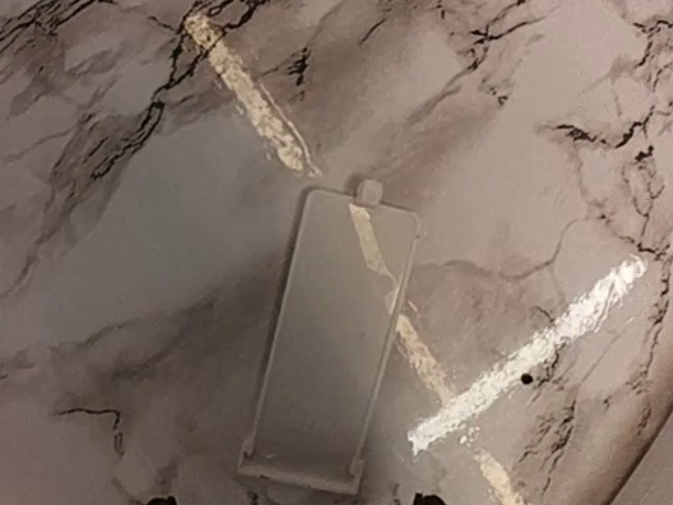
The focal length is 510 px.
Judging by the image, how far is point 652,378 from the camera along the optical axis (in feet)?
0.374

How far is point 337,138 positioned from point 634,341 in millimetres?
88

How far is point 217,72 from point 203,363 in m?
0.060

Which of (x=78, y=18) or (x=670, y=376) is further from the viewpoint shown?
(x=670, y=376)

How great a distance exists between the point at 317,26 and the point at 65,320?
0.082 metres

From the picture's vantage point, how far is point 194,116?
0.098 meters

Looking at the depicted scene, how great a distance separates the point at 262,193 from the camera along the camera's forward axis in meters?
0.101

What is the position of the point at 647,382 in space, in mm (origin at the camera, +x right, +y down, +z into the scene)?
(82, 33, 114)

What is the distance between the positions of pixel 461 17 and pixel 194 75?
2.32 inches

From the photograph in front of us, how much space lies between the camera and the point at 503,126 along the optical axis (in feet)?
0.345

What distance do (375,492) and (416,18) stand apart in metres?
0.105

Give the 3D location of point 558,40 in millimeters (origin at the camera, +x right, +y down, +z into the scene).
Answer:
(53, -49, 106)

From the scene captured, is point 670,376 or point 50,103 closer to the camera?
point 50,103

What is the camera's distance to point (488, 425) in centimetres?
11.0

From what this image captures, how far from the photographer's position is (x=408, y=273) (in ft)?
0.344

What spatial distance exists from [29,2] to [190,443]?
10.7cm

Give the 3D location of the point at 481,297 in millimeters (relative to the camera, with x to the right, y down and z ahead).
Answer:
(31, 10, 107)

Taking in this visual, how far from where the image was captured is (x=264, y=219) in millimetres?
101

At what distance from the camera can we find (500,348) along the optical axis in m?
0.108

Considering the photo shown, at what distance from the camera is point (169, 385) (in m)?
0.101
